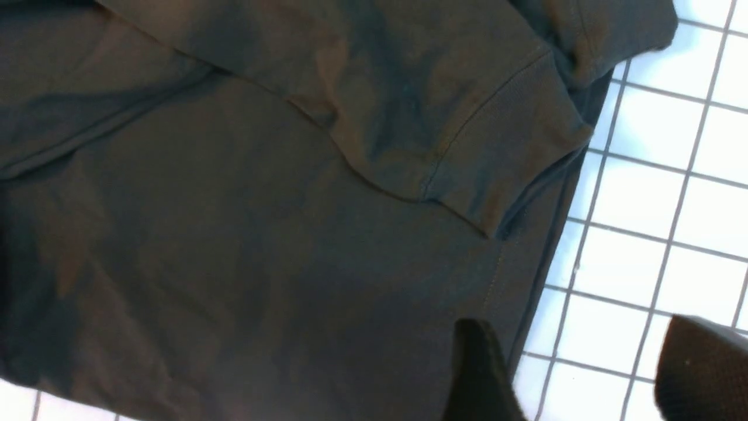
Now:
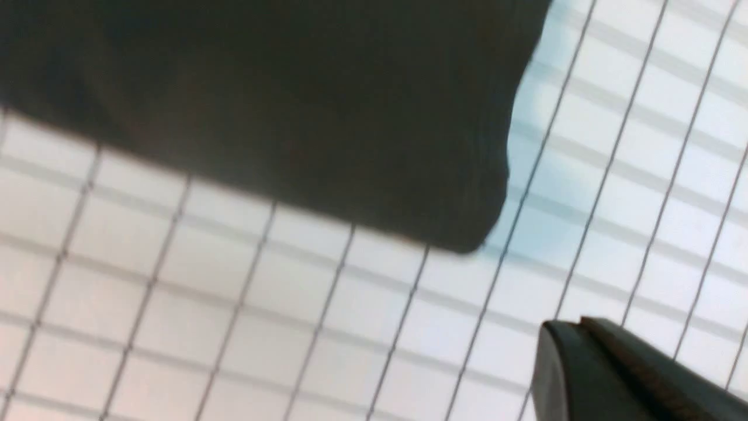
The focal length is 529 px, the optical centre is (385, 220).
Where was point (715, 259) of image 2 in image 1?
out of view
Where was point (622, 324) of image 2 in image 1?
out of view
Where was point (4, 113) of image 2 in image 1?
out of view
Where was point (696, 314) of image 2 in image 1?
out of view
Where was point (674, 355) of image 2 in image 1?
out of view
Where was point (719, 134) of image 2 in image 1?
out of view
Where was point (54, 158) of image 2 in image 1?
out of view
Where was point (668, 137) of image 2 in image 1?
out of view
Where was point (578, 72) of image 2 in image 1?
out of view
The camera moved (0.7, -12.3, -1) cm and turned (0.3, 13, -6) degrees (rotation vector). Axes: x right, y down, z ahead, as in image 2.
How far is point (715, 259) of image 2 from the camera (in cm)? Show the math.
Same point in image 1: out of view, so can't triangulate
Estimated depth ≈ 35.1 cm
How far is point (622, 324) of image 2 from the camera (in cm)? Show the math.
Same point in image 1: out of view, so can't triangulate
Estimated depth ≈ 34.2 cm
